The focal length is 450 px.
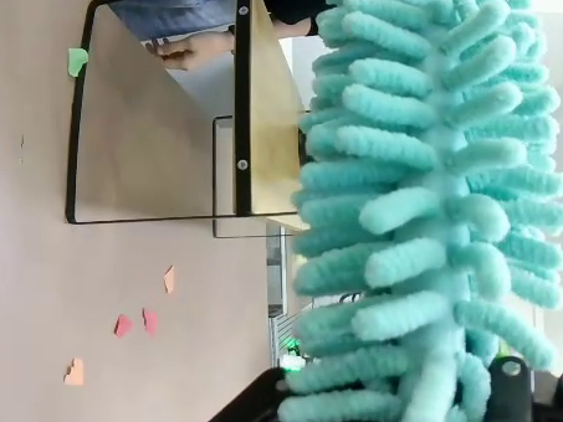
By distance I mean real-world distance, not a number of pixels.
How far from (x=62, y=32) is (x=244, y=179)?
290mm

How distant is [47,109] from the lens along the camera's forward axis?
1.459 ft

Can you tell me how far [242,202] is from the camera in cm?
44.0

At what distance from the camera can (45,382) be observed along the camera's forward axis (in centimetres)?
38.9

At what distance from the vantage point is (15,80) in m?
0.369

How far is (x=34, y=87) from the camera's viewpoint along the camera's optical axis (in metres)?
0.409

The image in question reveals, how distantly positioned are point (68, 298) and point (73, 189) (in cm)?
12.6

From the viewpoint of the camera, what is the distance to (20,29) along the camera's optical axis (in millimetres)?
369

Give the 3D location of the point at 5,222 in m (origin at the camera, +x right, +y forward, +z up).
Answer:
(-0.251, 0.356, -0.013)

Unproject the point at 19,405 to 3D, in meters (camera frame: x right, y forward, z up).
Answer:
(-0.238, 0.331, -0.175)

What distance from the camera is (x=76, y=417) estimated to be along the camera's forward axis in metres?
0.442

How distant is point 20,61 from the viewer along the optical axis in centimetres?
37.8

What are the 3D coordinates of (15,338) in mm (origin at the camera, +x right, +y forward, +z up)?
(-244, 350, -117)

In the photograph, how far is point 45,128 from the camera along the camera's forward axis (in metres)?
0.442
